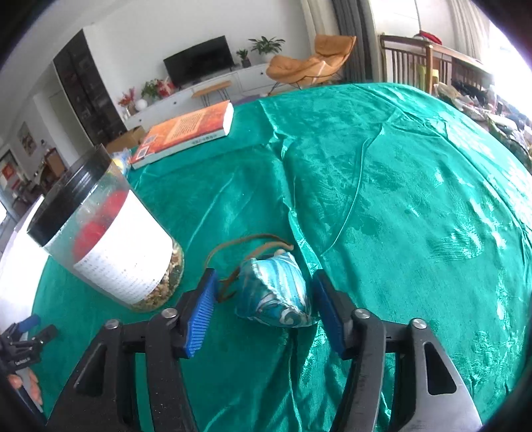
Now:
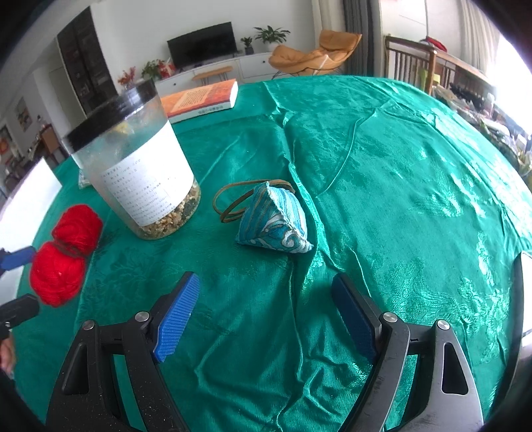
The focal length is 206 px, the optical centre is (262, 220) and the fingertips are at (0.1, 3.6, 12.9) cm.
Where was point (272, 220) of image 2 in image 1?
[265, 300]
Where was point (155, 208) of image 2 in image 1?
[138, 287]
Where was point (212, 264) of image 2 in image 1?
[209, 338]
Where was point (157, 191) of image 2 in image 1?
[136, 271]
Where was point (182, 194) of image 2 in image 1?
[164, 265]
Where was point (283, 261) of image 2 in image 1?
[283, 338]
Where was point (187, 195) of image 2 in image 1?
[169, 264]
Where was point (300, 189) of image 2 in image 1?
[302, 247]
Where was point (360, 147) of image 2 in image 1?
[369, 179]
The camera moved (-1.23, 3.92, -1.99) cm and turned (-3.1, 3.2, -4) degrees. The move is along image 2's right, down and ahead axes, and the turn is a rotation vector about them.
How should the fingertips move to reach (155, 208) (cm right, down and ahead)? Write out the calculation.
Match in image 1: (138, 287)
Lens distortion: too large to triangulate
Depth: about 14.0 cm
Right of the camera: about -8.1 cm
Down from the camera: about -0.9 cm
From the fingertips = (right, down, depth) - fingertips = (-8.1, -0.9, 14.0) - (0.1, 3.6, 12.9) = (-8.2, -4.5, 1.1) cm
Between the fingers? no
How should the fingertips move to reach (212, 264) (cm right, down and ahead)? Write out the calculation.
Match in image 1: (209, 338)
Lens distortion: too large to triangulate
Depth: about 14.2 cm
Right of the camera: about -3.6 cm
Down from the camera: about 3.2 cm
From the fingertips = (right, down, depth) - fingertips = (-3.6, 3.2, 14.2) - (0.1, 3.6, 12.9) = (-3.7, -0.4, 1.3) cm
Between the fingers? maybe
